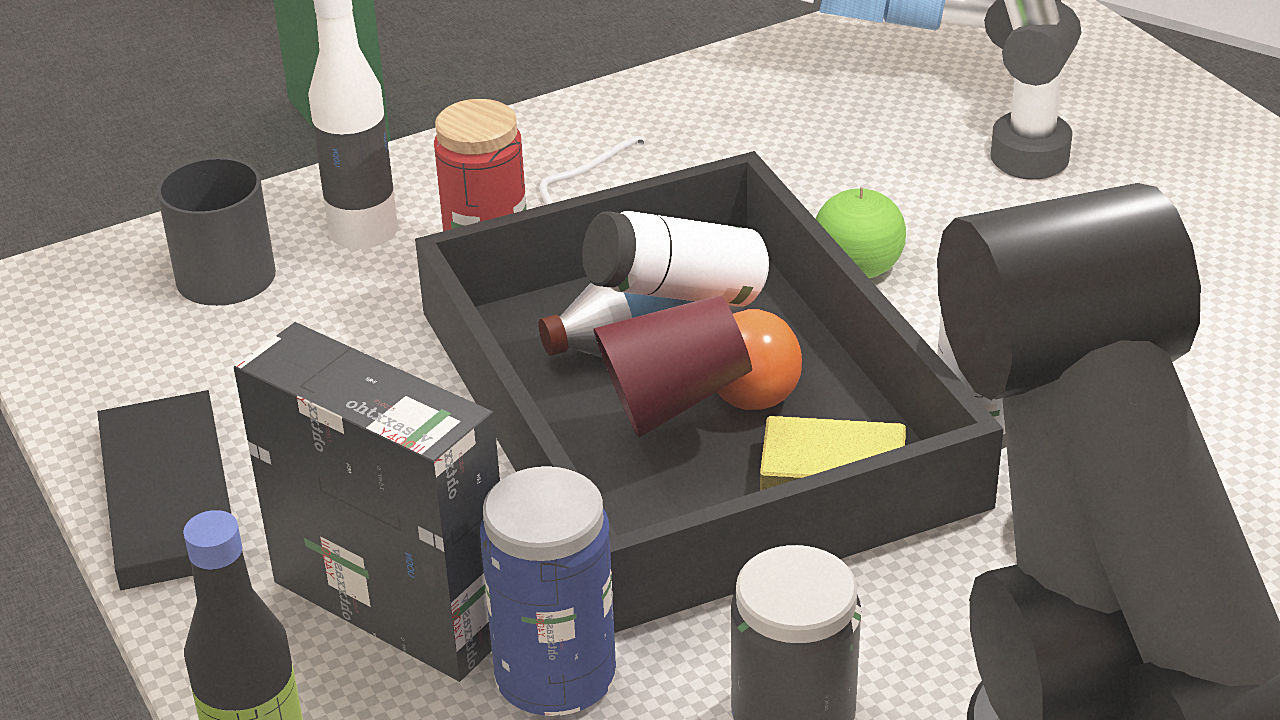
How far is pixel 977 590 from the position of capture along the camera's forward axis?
1234mm

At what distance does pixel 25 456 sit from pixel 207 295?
20.5 cm

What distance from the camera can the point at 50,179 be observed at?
3.28 meters

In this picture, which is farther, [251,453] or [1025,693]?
[251,453]

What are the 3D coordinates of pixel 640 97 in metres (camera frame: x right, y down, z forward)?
(0.000, -0.248, 1.943)

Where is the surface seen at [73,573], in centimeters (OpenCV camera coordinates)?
(-70.7, 26.6, 256.1)

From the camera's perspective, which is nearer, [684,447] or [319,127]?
[684,447]

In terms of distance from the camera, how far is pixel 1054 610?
1.17 meters

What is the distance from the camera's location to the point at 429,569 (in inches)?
51.46

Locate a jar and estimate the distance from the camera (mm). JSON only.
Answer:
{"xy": [478, 162], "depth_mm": 1623}

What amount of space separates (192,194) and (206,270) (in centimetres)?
8.0

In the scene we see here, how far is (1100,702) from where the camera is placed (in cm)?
117.8

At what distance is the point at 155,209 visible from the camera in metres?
3.20

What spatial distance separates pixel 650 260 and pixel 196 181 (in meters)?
0.44

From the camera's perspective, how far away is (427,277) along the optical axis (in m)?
1.63

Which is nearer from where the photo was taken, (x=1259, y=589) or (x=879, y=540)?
(x=1259, y=589)

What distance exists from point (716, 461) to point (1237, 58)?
2250mm

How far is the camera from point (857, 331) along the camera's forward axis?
1.59 m
